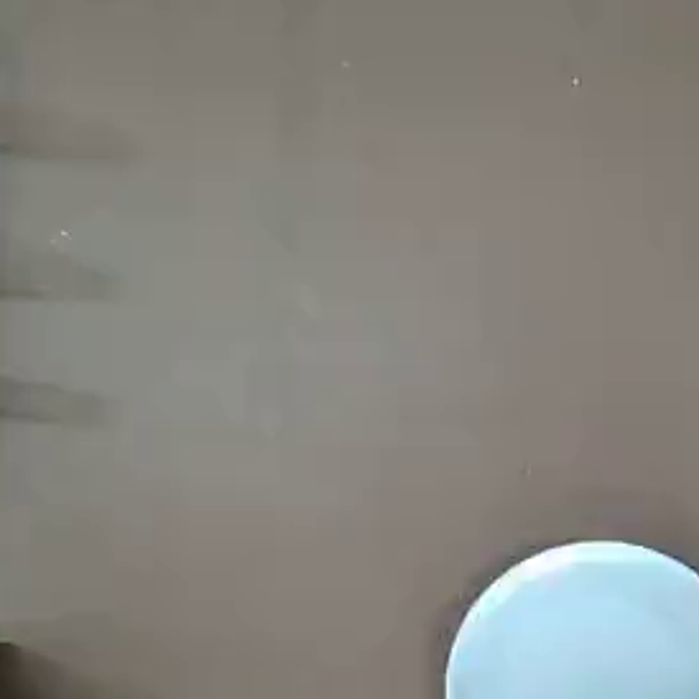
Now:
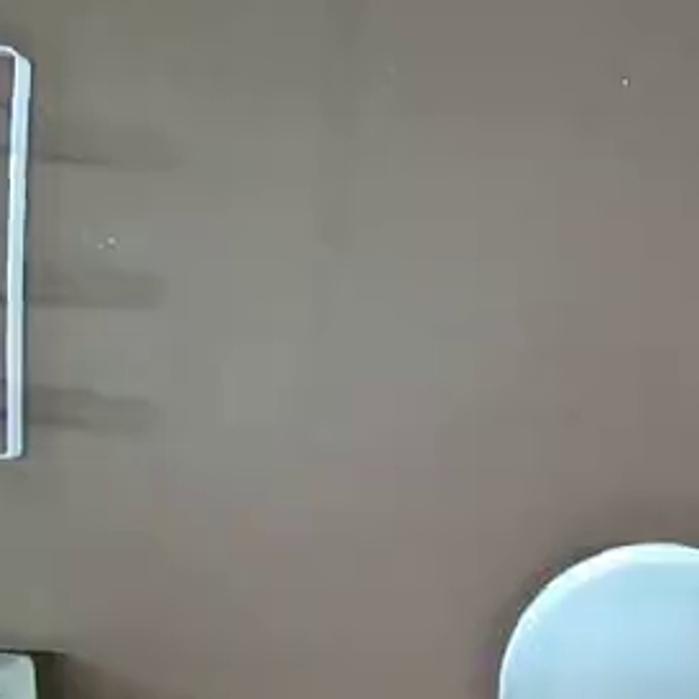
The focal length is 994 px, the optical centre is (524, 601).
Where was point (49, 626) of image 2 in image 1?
[3, 616]
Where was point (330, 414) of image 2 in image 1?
[280, 409]
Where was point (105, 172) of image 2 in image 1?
[58, 165]
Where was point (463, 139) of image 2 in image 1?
[413, 136]
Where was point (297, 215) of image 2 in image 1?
[248, 211]
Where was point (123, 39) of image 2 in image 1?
[76, 33]
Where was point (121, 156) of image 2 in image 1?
[73, 150]
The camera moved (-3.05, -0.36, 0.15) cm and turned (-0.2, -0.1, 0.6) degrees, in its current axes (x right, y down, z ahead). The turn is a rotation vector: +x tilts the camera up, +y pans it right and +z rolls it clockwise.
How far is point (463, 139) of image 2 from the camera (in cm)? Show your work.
Match in image 1: (413, 136)
Lens distortion: small
Corrected for the turn = (413, 136) rotated by (0.2, 0.1, -0.6) degrees = (410, 133)
Disparity in x = 410 - 463 = -53 px
Pixels from centre = 410 - 524 = -114 px
Depth = (focal length × move right - pixels from centre × move ahead) / disparity = (994 × (-3.05) - (-114) × 0.15) / (-53) = (-3031.7 - (-17.1)) / (-53) = -3014.6 / (-53) = 56.9 cm
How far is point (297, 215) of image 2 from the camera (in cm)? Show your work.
Match in image 1: (248, 211)
Lens distortion: small
Corrected for the turn = (248, 211) rotated by (0.2, 0.1, -0.6) degrees = (245, 210)
Disparity in x = 245 - 297 = -52 px
Pixels from centre = 245 - 524 = -279 px
Depth = (focal length × move right - pixels from centre × move ahead) / disparity = (994 × (-3.05) - (-279) × 0.15) / (-52) = (-3031.7 - (-41.85)) / (-52) = -2989.85 / (-52) = 57.5 cm
